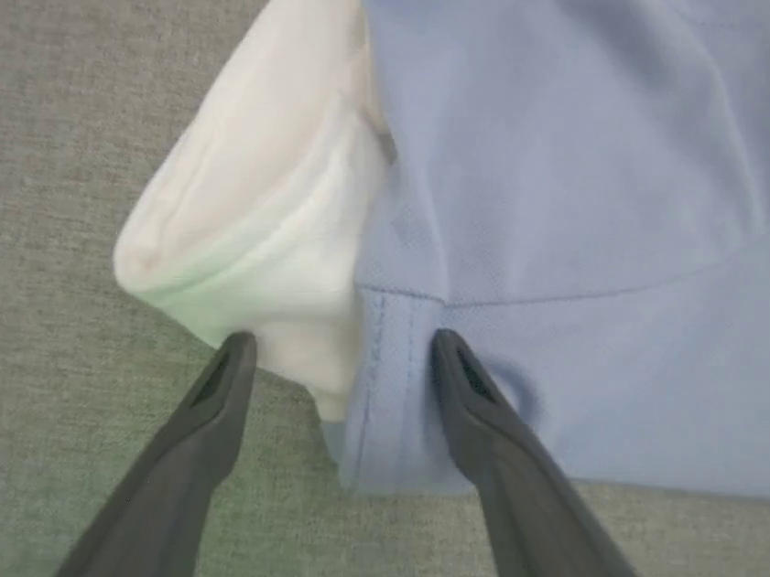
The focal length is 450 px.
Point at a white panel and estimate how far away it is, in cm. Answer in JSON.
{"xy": [256, 211], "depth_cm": 9.4}
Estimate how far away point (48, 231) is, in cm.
10.5
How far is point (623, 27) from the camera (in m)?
0.121
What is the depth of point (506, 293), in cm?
11.2
